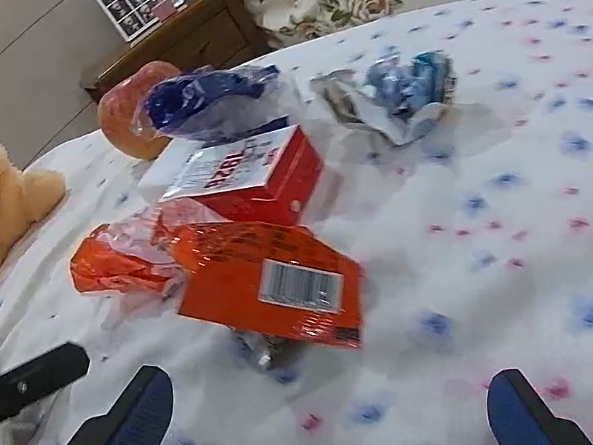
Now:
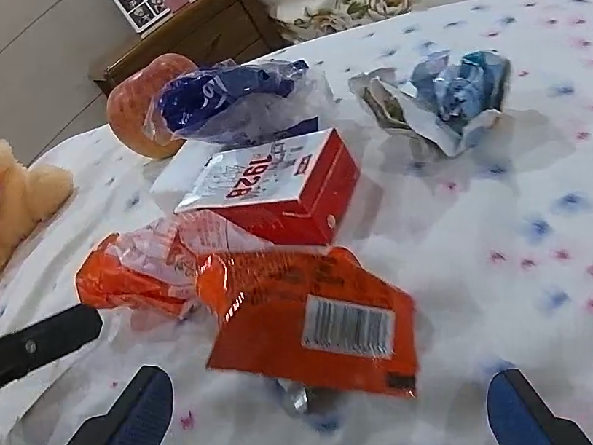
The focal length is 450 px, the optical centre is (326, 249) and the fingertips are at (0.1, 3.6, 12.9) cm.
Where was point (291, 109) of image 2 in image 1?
[263, 110]
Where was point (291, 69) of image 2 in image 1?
[263, 73]
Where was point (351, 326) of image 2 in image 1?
[303, 285]
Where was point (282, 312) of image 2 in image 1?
[242, 271]
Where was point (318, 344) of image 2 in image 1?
[273, 299]
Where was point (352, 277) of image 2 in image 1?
[304, 245]
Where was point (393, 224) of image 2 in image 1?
[350, 206]
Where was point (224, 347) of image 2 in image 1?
[191, 299]
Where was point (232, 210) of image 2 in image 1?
[208, 198]
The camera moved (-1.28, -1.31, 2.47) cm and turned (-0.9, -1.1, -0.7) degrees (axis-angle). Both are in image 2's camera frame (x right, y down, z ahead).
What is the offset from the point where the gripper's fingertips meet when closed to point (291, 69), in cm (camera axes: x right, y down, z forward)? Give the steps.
Same point in image 1: (263, 73)
Lens distortion: too large to triangulate
Depth by eye ≈ 23.1 cm
Right of the camera ≈ -1.9 cm
Down from the camera ≈ -9.8 cm
From the fingertips = (right, down, depth) - fingertips = (-1.9, -9.8, 23.1) - (0.1, 3.6, 12.9) = (-2.0, -13.4, 10.2) cm
Between the fingers? no
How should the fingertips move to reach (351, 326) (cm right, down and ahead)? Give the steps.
Same point in image 1: (303, 285)
Lens distortion: small
Without the rotation = (303, 285) rotated by (0.9, 1.1, 0.7) degrees = (311, 278)
Parallax in y = 278 - 326 = -48 px
Pixels from centre = 278 - 249 = 29 px
Depth = (focal length · move down - pixels from centre · move ahead) / parallax = (450 · (-1.31) - 29 · 2.47) / (-48) = (-589.5 - 71.63) / (-48) = -661.13 / (-48) = 13.8 cm
Right of the camera = (x - centre x) · depth / focal length = (351 - 326) · 13.8 / 450 = 0.8 cm
Down from the camera = (y - centre y) · depth / focal length = (326 - 249) · 13.8 / 450 = 2.4 cm
From the fingertips = (right, down, depth) - fingertips = (0.8, 2.4, 13.8) - (0.1, 3.6, 12.9) = (0.7, -1.2, 0.9) cm
Between the fingers? maybe
